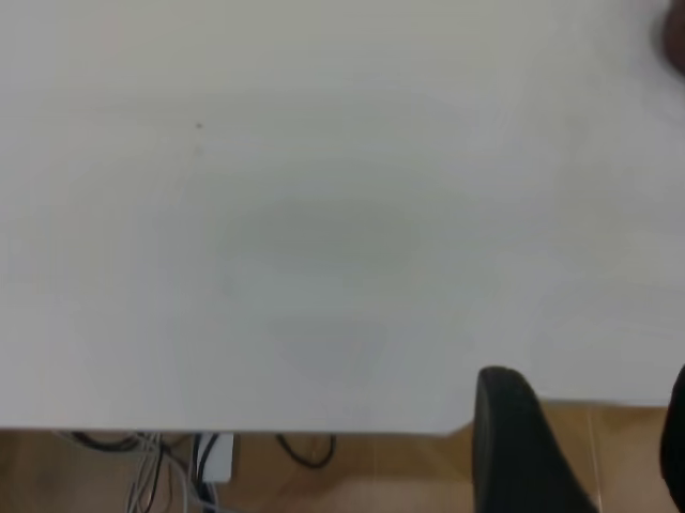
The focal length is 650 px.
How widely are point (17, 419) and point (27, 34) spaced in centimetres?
32.0

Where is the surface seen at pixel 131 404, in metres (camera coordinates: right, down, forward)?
(-0.152, 0.098, 0.460)

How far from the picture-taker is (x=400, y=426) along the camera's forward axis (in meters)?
0.46

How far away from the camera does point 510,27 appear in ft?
1.87

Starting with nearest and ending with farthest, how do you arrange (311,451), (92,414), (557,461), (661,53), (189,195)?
1. (557,461)
2. (92,414)
3. (189,195)
4. (661,53)
5. (311,451)

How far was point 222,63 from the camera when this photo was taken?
0.55 metres

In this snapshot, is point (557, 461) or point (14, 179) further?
point (14, 179)

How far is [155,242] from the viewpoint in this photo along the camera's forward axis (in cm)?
49.9

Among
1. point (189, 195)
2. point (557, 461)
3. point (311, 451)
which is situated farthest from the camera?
point (311, 451)

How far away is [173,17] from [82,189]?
172mm

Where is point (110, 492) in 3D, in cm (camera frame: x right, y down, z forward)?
(-45.6, 43.6, 126.4)

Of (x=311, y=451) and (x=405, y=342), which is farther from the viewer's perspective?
(x=311, y=451)

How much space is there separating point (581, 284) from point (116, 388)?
13.67 inches

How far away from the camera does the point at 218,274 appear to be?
49.2 centimetres

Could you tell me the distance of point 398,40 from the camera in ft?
1.85

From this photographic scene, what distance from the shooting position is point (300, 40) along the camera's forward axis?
0.56m

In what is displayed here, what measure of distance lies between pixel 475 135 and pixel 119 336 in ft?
1.04

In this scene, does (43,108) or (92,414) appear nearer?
(92,414)

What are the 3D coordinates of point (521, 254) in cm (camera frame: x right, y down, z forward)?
(13.2, -0.7, 50.3)

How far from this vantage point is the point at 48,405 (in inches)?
18.05

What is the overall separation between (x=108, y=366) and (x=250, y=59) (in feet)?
0.90

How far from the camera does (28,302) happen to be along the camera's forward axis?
1.580ft
